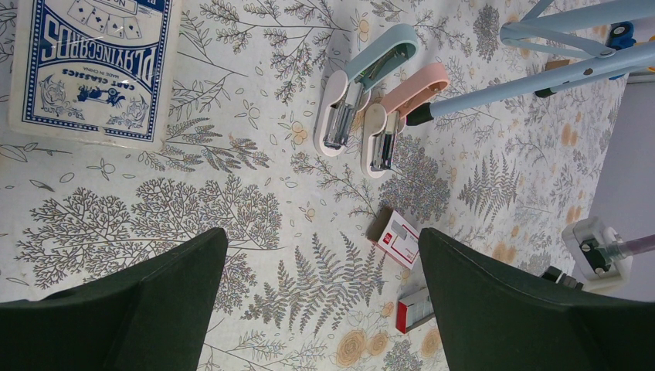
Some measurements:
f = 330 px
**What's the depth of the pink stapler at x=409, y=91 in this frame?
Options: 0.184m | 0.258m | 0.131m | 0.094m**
0.258m

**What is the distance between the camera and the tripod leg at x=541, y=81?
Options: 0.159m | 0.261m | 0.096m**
0.261m

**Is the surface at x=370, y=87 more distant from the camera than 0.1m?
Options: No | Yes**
Yes

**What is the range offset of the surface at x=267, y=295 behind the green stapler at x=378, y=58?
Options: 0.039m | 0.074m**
0.039m

